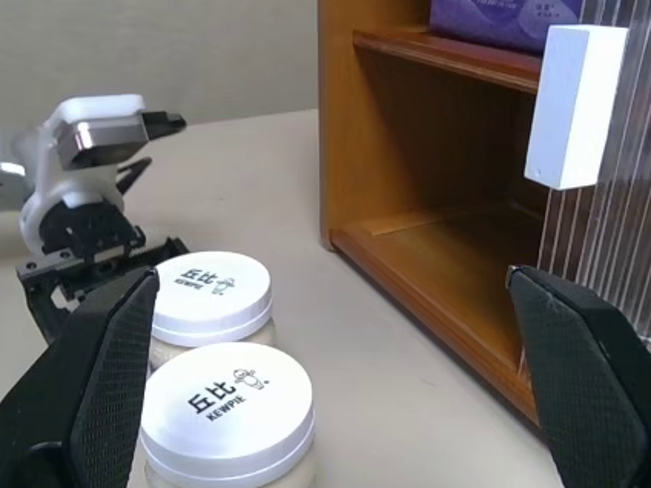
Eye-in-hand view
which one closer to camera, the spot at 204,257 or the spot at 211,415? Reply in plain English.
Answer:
The spot at 211,415 is closest.
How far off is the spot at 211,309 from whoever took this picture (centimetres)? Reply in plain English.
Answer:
It's roughly 22.9 cm from the lens.
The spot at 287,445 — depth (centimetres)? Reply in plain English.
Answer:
17.0 cm from the camera.
